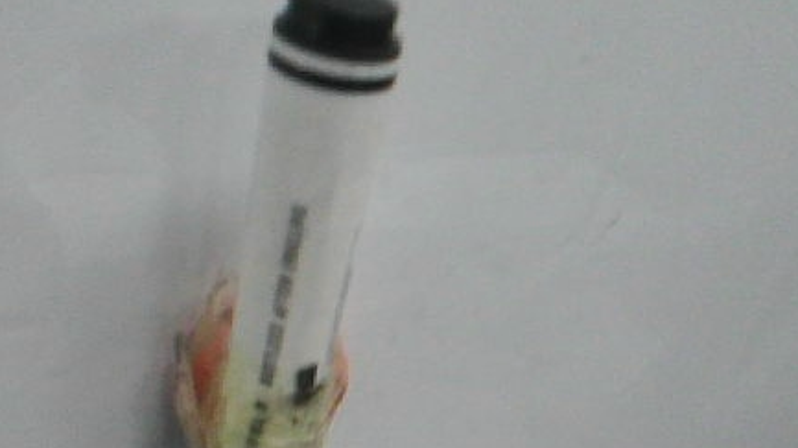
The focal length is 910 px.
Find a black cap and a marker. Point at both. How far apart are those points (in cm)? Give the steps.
Black cap: at (334, 17), depth ≈ 10.5 cm
Marker: at (264, 421), depth ≈ 13.8 cm
Gap in the image plane ≈ 5.0 cm
Depth gap = 13.8 - 10.5 = 3.3 cm
Straight-line distance = √(gap in the image plane² + depth gap²) = √(5.0² + 3.3²) = 6.0 cm
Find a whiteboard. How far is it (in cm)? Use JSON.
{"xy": [640, 321], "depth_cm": 19.7}
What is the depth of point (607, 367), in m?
0.20
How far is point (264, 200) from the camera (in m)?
0.12
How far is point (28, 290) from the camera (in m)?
0.14
